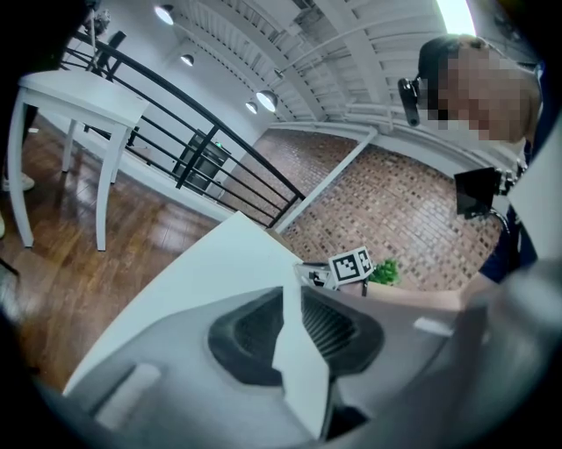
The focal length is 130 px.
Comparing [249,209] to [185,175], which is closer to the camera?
[185,175]

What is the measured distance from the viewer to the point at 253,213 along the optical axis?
9.250 feet

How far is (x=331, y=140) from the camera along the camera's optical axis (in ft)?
7.438

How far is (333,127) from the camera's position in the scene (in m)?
2.320

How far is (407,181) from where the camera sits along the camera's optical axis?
3.884 ft

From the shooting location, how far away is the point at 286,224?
75.61 inches

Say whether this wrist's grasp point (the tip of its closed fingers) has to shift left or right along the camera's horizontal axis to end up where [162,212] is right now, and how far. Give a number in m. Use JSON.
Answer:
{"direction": "left", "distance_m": 1.149}

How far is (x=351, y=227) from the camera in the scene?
1.444 metres

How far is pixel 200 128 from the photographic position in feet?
12.391

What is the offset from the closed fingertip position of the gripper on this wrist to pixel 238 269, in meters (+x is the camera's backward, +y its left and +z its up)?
(-0.112, 0.094, -0.035)

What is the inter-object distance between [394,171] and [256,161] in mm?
3793

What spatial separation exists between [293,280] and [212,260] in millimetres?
220

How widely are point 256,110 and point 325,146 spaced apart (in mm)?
3040

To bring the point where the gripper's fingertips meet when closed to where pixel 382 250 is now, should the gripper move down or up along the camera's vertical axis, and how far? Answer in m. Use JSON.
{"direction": "down", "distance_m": 0.248}

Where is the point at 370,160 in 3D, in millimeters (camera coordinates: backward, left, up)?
(-1594, -1183, 842)

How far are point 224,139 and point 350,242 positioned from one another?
18.307ft

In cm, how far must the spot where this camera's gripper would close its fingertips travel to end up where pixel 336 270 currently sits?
20.3

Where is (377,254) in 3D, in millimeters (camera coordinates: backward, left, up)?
(-1156, -912, -346)

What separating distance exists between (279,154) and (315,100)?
5.208ft

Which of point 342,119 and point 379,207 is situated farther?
point 342,119

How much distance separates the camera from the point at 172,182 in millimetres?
1167

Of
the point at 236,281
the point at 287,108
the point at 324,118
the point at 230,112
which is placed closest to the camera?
the point at 236,281

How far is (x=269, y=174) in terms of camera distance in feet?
10.364

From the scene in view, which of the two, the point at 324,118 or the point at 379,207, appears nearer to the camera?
the point at 379,207

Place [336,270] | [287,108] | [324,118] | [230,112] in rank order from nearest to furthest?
1. [336,270]
2. [324,118]
3. [287,108]
4. [230,112]

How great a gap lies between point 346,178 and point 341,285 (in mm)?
1805

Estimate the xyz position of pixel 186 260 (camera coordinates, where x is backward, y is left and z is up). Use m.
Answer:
(-0.154, 0.138, -0.056)
